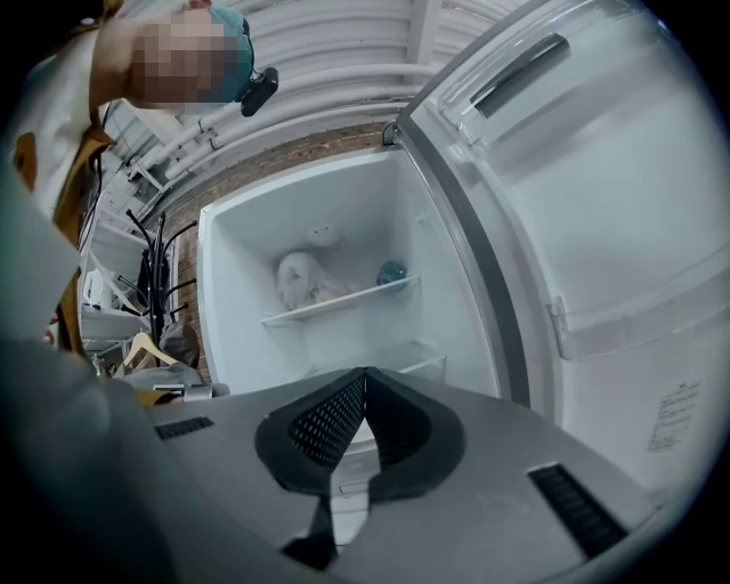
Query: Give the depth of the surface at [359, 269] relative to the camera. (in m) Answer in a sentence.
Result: Looking through the camera, the surface at [359, 269] is about 0.685 m away.
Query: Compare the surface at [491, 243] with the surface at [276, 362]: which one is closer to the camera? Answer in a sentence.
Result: Of the surface at [491, 243] and the surface at [276, 362], the camera is closer to the surface at [491, 243].
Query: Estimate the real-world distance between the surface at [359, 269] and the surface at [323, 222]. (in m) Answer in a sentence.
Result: As the crow flies, the surface at [359, 269] to the surface at [323, 222] is 0.287 m.
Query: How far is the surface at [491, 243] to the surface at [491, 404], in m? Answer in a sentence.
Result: Between the surface at [491, 243] and the surface at [491, 404], the distance is 0.178 m.
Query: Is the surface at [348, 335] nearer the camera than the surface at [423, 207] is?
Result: No.
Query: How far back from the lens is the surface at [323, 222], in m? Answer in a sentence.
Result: The surface at [323, 222] lies at roughly 0.429 m from the camera.
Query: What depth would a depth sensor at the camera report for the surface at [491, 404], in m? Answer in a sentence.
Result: The estimated depth of the surface at [491, 404] from the camera is 0.057 m.
